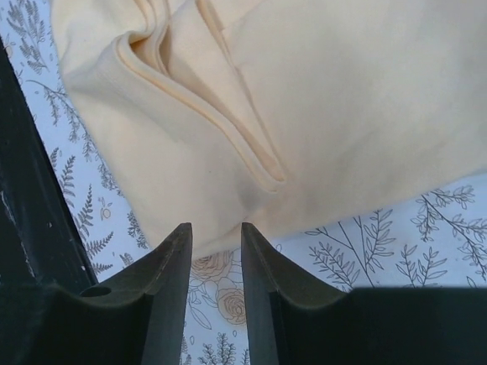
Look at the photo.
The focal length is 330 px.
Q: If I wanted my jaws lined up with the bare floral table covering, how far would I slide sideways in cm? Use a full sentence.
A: I need to move sideways to line up with the bare floral table covering, and the move is 11.3 centimeters to the right.
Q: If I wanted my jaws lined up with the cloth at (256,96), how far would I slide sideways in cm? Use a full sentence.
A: I need to move sideways to line up with the cloth, and the move is 2.4 centimeters to the right.
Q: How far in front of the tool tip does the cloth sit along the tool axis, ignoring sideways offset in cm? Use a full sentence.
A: The gripper's remaining advance to be level with the cloth is 9.0 centimeters.
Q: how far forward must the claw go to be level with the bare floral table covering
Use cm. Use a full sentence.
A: Counting only the direction the gripper points, the bare floral table covering is ahead of the jaw tips by 1.1 centimeters.
